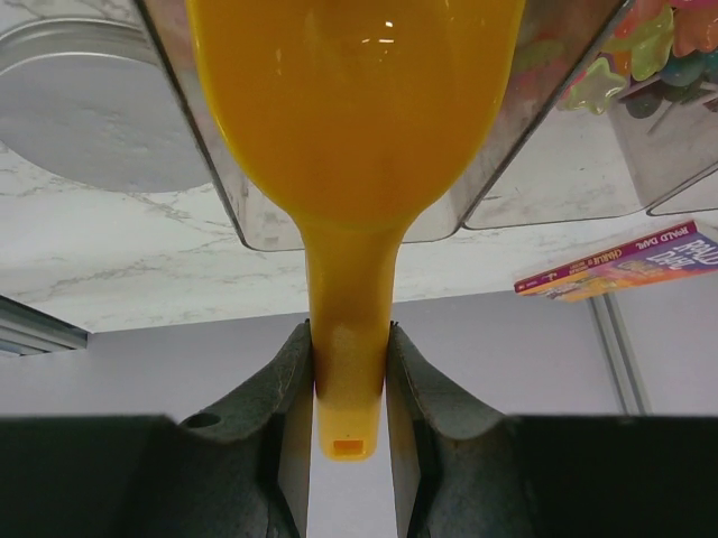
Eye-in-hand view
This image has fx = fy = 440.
The orange scoop at (350, 100) is at a depth of 8.3 cm.
From the viewpoint of this photo, the spot at pixel (440, 116) is 8.6 cm away.
Seen from the camera, the spot at pixel (526, 191) lies at a depth of 29.0 cm.
The spot at pixel (279, 104) has a depth from the camera of 8.4 cm.
The orange scoop at (350, 100) and the spot at pixel (57, 63) are 10.6 cm apart.
